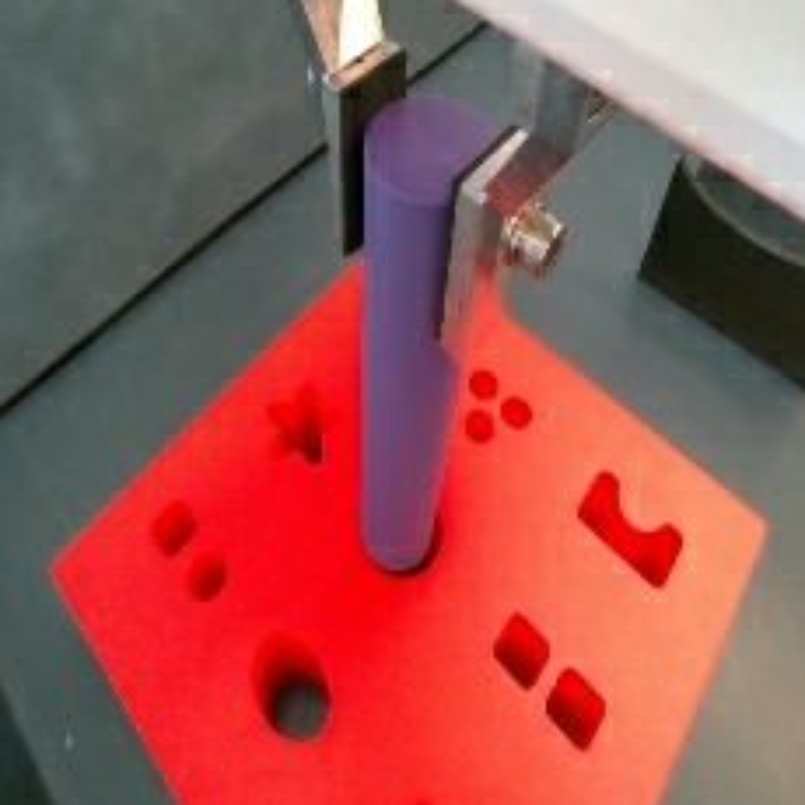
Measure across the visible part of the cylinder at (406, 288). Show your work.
True size ≈ 14.7 cm
Edge pixels: (367, 551), (436, 98)
Apparent size = sqrt((436 - 367)^2 + (551 - 98)^2) = 458 px
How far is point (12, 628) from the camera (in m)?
0.28
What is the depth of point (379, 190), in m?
0.12
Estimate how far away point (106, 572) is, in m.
0.24
